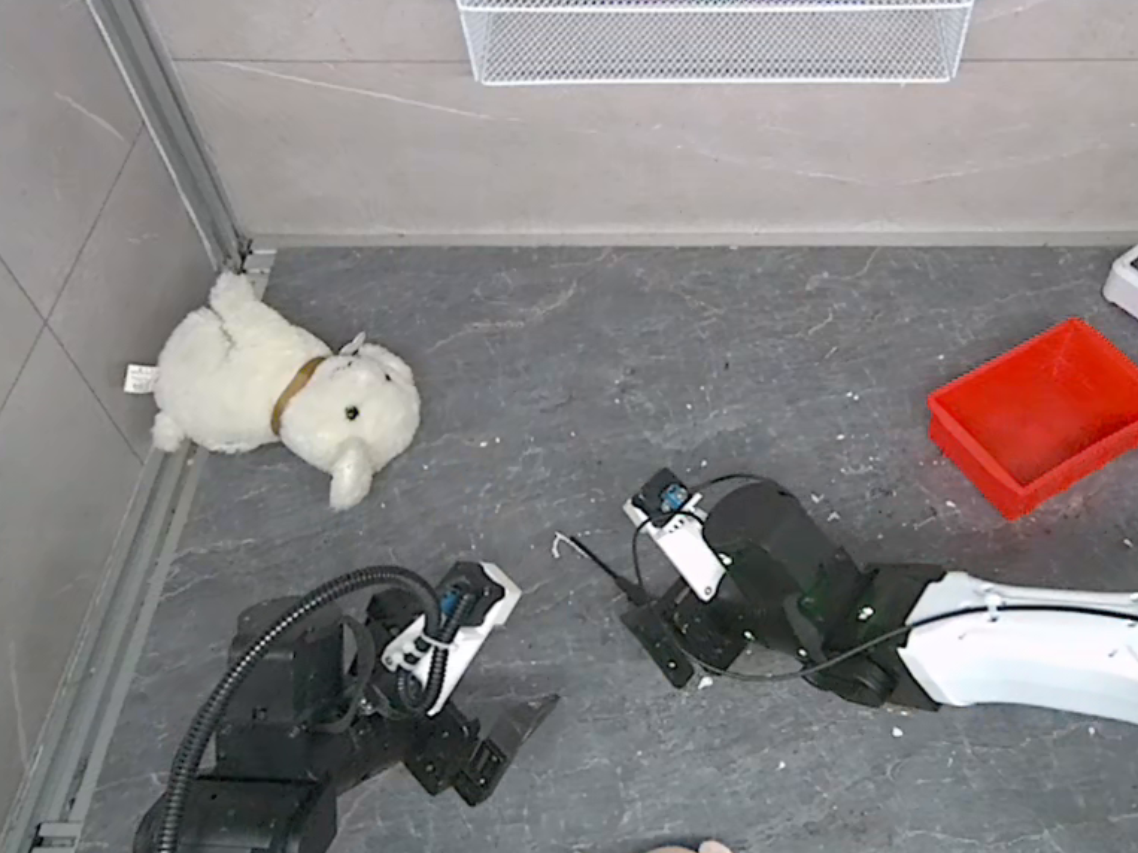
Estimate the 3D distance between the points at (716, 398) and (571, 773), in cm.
38.9
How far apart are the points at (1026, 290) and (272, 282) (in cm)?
83.6
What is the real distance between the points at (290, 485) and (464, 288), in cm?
28.6
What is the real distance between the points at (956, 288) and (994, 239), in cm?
11.3
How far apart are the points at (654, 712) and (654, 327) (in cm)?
41.5
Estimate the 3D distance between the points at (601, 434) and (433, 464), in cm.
16.4
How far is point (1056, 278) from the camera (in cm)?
121.2
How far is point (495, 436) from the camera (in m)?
1.074
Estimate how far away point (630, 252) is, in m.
1.233
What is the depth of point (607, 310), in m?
1.173
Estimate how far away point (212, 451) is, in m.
1.032
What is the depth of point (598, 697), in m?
0.902
